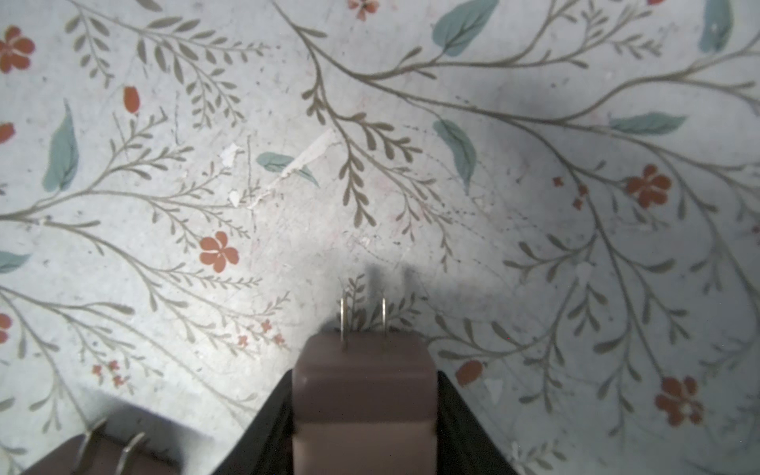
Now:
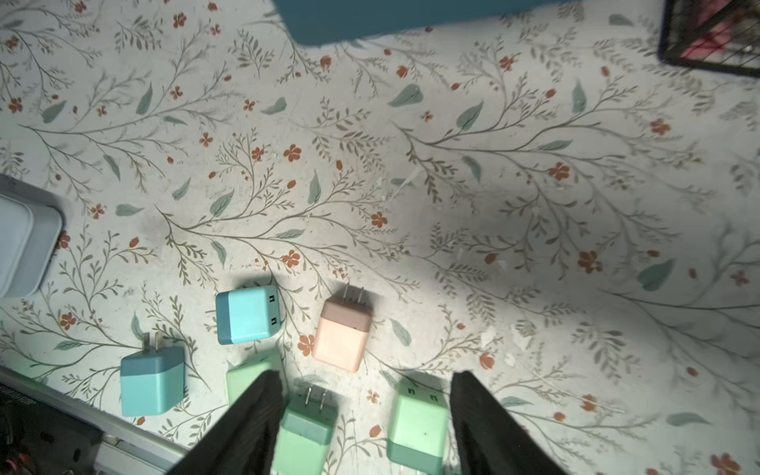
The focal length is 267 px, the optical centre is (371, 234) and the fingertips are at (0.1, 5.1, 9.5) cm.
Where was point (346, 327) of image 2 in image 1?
out of view
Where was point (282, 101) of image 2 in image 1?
out of view
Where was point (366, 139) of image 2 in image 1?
[206, 43]
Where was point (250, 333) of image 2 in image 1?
out of view
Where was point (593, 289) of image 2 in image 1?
[676, 460]
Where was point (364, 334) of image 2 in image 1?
out of view
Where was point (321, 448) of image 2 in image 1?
out of view
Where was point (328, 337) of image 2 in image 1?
out of view
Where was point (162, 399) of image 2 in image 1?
out of view
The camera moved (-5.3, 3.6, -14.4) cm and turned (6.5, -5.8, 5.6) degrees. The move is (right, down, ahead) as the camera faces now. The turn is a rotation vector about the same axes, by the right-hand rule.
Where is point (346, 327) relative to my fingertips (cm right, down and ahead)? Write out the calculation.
In image 1: out of view, so can't triangulate
Depth ≈ 21.2 cm
Right of the camera ≈ -2.0 cm
Down from the camera ≈ 6.9 cm
Offset = (right, down, depth) − fingertips = (-2.0, 6.9, 21.2) − (0.1, 5.1, 9.5) = (-2.1, 1.8, 11.7) cm
If I closed now, would that point be between the fingertips? no
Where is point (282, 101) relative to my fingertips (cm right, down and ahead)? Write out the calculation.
In image 1: out of view, so can't triangulate
Depth ≈ 27.0 cm
Right of the camera ≈ -9.1 cm
Down from the camera ≈ -12.6 cm
Offset = (right, down, depth) − fingertips = (-9.1, -12.6, 27.0) − (0.1, 5.1, 9.5) = (-9.2, -17.7, 17.5) cm
If I closed now, would that point be between the fingertips? no
